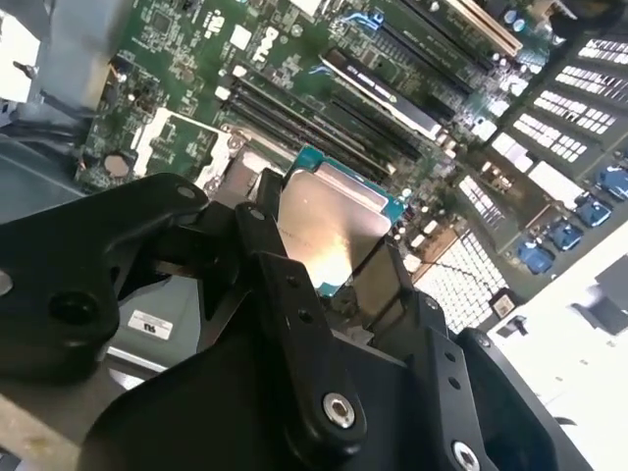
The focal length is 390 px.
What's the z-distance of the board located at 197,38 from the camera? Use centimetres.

28.7 cm

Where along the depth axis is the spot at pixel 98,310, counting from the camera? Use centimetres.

6.3 cm

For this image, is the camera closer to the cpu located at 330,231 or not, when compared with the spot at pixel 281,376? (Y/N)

N

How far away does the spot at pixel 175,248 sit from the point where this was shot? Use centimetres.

9.7 cm

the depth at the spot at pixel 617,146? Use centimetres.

21.6 cm

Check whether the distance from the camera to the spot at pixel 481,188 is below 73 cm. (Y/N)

Y

